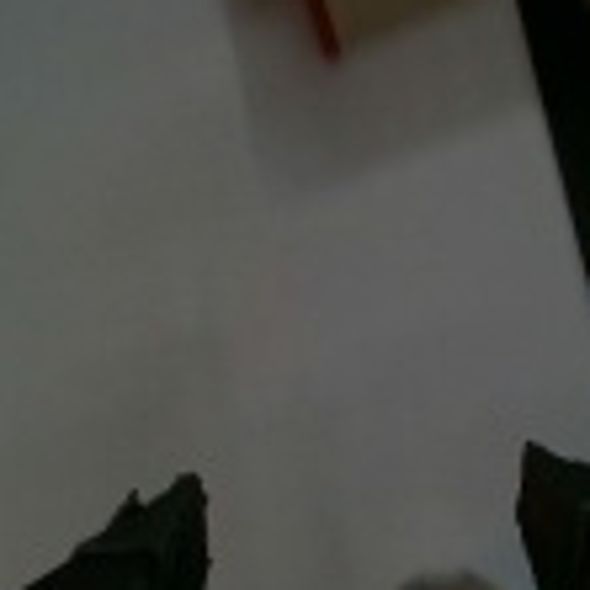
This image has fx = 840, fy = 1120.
> depth check: the surface at (135, 385) vs the surface at (496, 465), which is farther
the surface at (135, 385)
> How far is the surface at (61, 433) from me, looking through this camera?
about 350 millimetres
> Give me the depth of the surface at (61, 353).
about 364 millimetres
> What is the distance between the camera and the surface at (348, 406)?
about 324 millimetres
